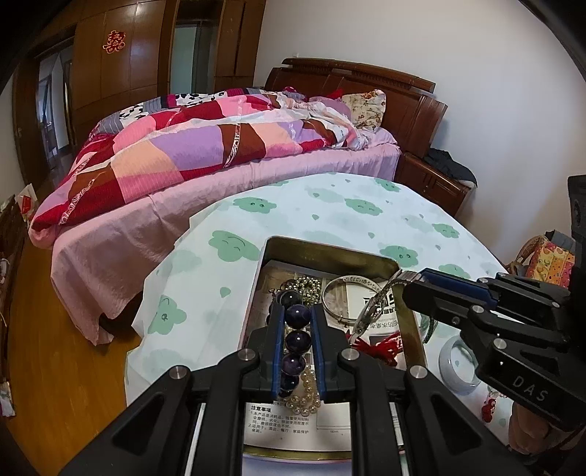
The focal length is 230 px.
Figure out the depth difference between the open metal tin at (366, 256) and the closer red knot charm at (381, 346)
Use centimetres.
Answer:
4.6
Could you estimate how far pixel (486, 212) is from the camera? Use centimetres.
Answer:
125.5
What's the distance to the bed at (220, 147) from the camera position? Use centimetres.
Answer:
70.4
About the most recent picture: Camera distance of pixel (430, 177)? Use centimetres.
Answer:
123.8
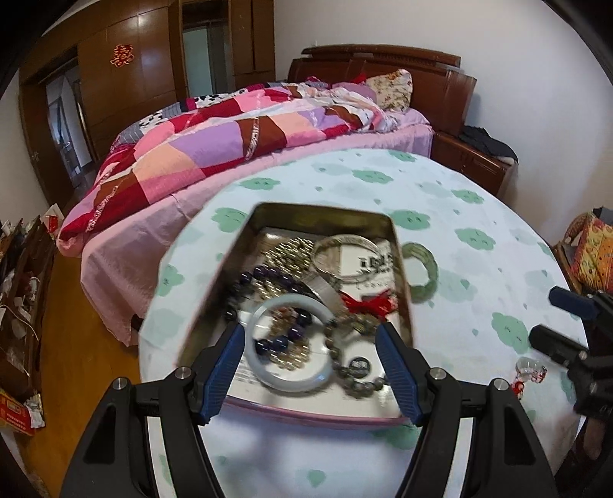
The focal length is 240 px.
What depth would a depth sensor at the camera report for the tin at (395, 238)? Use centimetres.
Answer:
21.2
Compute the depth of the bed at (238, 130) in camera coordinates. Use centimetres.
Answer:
73.8
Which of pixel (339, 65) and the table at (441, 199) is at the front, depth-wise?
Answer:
table at (441, 199)
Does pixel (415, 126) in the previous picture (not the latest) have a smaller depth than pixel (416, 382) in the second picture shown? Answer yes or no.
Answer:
no
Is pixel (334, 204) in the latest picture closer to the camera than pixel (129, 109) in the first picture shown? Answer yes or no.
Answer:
yes
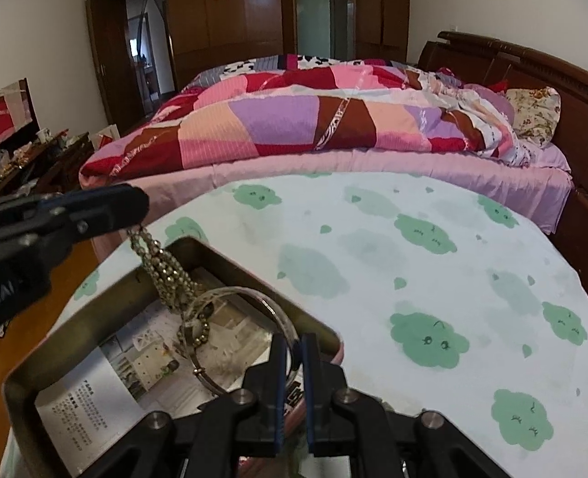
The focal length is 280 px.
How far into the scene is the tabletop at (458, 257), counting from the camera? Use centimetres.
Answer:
24.1
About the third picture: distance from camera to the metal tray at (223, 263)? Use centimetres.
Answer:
19.6
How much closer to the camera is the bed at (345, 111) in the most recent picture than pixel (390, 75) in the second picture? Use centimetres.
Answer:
45.0
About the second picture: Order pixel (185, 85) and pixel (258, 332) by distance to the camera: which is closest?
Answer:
pixel (258, 332)
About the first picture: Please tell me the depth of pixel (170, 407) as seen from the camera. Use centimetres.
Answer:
4.8
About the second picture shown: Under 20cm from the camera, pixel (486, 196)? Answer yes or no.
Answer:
no
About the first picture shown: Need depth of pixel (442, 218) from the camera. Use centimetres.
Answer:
41.2
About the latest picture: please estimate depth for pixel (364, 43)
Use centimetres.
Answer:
248.3
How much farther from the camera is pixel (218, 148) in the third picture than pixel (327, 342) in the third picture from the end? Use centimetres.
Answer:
62.8
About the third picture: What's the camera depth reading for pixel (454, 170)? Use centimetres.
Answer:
76.7
